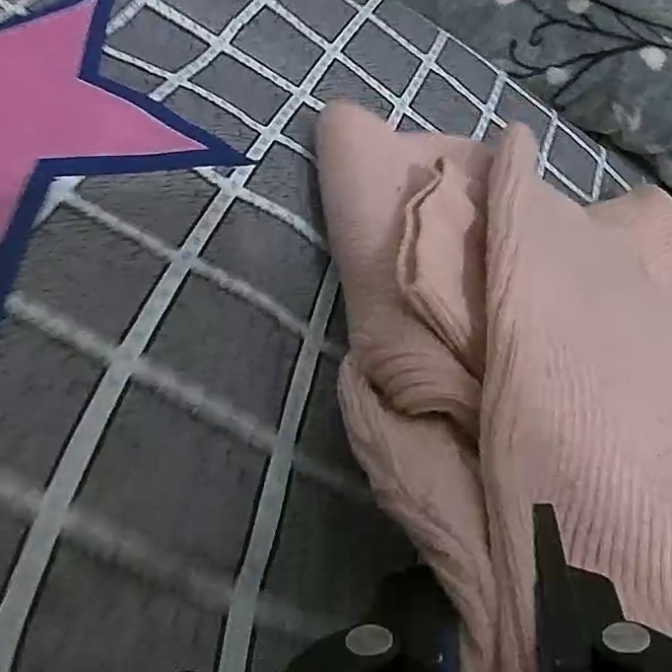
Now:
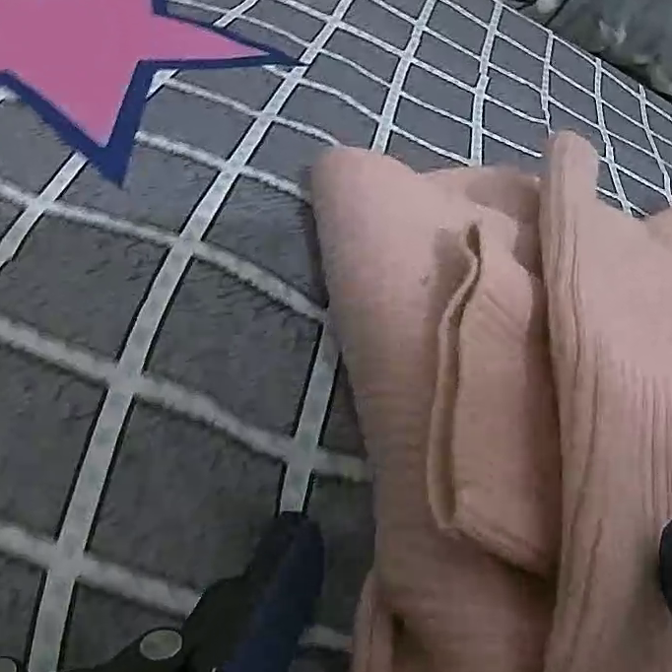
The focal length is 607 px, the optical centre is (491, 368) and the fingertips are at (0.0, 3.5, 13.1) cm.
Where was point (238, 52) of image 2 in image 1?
[170, 144]
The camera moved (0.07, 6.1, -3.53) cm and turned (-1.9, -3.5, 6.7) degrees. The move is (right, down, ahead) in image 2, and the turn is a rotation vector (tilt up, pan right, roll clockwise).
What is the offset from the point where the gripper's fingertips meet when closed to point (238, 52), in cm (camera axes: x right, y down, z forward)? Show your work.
Match in image 1: (170, 144)
Lens distortion: too large to triangulate
Depth by eye ≈ 20.3 cm
Right of the camera ≈ -10.0 cm
Down from the camera ≈ -12.6 cm
From the fingertips = (right, down, depth) - fingertips = (-10.0, -12.6, 20.3) - (0.0, 3.5, 13.1) = (-10.0, -16.1, 7.2) cm
Between the fingers? no
